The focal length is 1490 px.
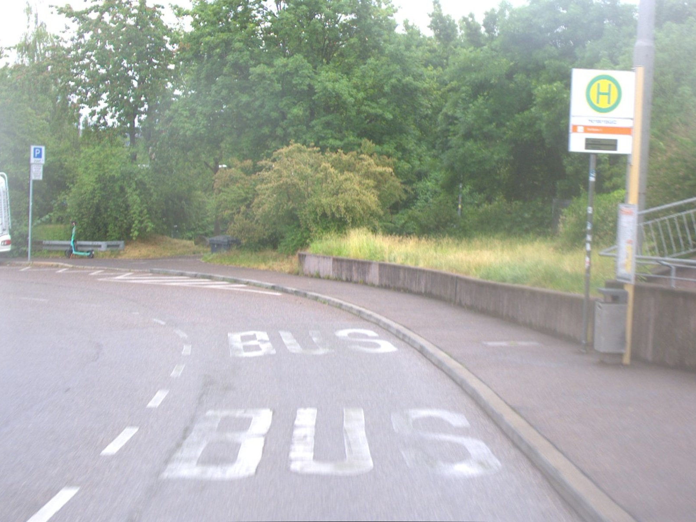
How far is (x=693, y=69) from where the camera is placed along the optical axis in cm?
4012

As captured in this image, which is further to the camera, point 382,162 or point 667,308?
point 382,162

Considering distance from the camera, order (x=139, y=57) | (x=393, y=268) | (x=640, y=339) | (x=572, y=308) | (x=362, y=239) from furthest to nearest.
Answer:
(x=139, y=57) > (x=362, y=239) > (x=393, y=268) > (x=572, y=308) > (x=640, y=339)

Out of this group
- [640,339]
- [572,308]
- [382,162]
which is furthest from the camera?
[382,162]

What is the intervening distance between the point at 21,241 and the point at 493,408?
120 ft

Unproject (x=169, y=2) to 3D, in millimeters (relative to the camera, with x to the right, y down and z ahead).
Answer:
(-6542, -9412, 54560)

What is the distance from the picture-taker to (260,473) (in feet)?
32.8

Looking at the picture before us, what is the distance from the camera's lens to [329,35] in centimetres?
4628

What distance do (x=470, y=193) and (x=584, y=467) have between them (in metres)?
43.2

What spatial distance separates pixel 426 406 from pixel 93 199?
122 feet

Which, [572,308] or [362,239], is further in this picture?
[362,239]

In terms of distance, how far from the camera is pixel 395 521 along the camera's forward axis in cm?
824

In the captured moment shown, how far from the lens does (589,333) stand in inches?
780

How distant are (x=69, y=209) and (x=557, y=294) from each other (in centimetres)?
3121

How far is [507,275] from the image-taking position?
2535 centimetres

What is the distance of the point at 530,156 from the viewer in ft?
178

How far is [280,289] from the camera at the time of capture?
33649 millimetres

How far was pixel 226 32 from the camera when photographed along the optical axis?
47.3 m

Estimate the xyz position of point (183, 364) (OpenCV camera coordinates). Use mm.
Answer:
(-2023, 1268, 18369)

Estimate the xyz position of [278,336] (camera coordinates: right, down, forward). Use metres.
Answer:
(-1.06, 1.14, 22.69)

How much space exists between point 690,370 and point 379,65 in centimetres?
2953

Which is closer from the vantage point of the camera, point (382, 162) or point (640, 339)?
point (640, 339)

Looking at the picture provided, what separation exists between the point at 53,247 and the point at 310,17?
39.2 ft
